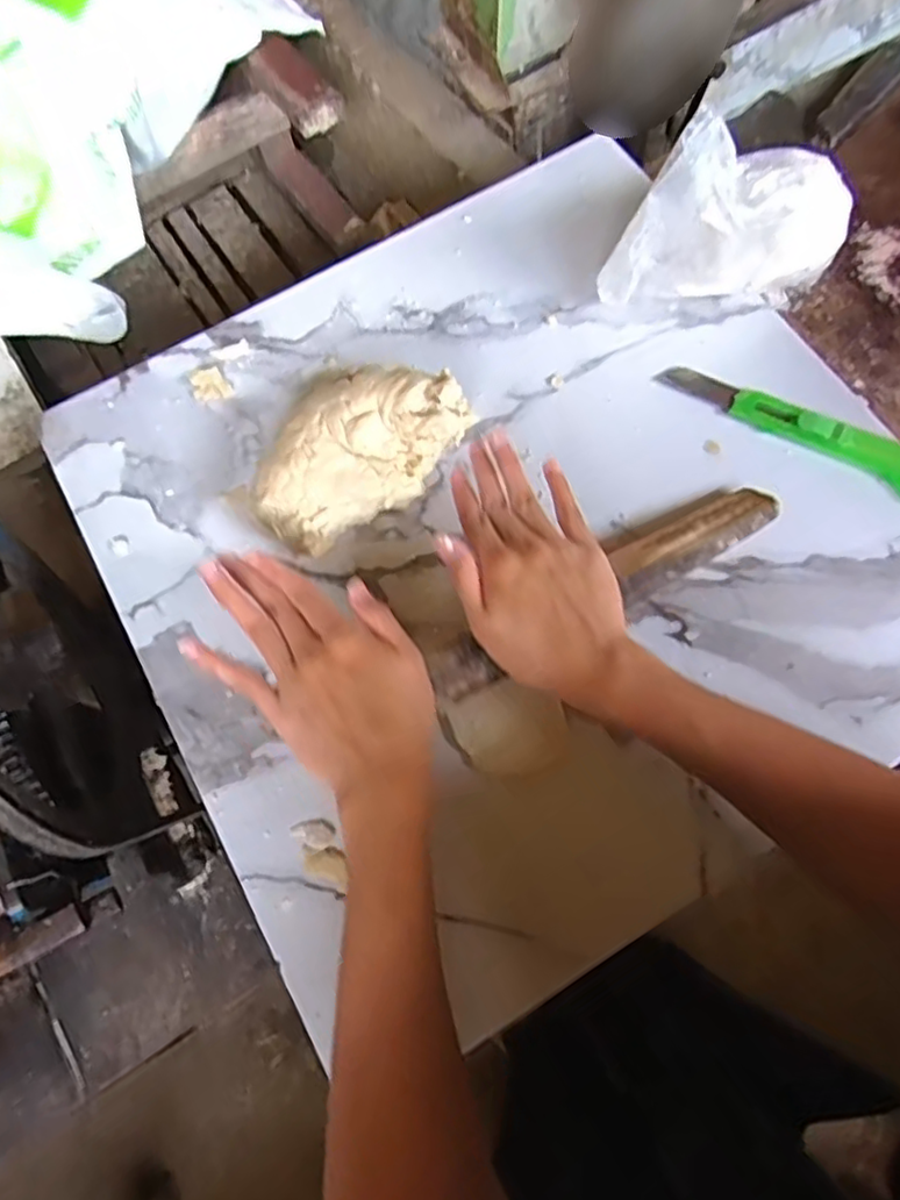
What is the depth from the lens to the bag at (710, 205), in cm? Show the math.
Opposite edges: (618, 242), (845, 240)
Physical size across the line of sight ≈ 14.7 cm
Size in the image = sqrt((845 - 618)^2 + (242 - 240)^2) = 227 px
Focal length ≈ 720 px
Depth = focal length * physical size / size in the image = 720 * 14.7 / 227 = 46.6 cm
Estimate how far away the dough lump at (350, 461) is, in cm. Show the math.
Opposite edges: (425, 372), (296, 554)
Physical size across the line of sight ≈ 14.3 cm
Size in the image = sqrt((425 - 296)^2 + (554 - 372)^2) = 223 px
Depth = focal length * physical size / size in the image = 720 * 14.3 / 223 = 46.2 cm
